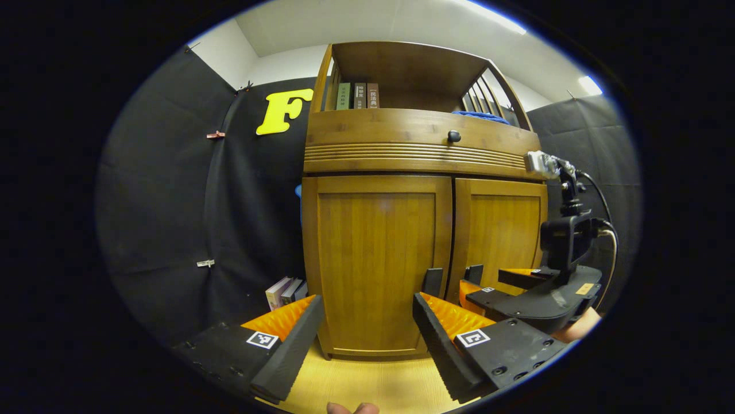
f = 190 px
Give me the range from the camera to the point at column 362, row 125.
32.8 centimeters.
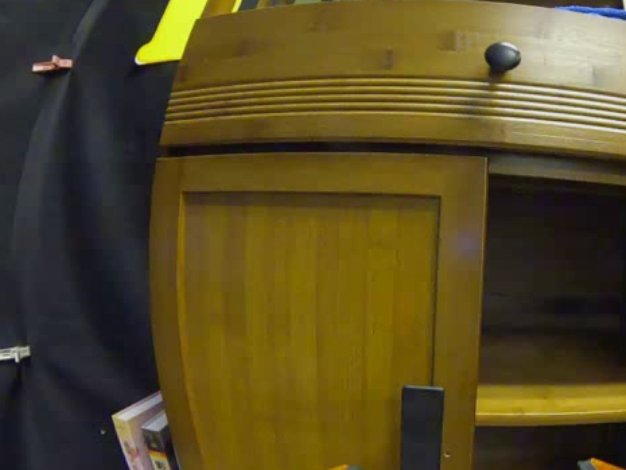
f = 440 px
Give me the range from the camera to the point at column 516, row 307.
61.6 centimeters.
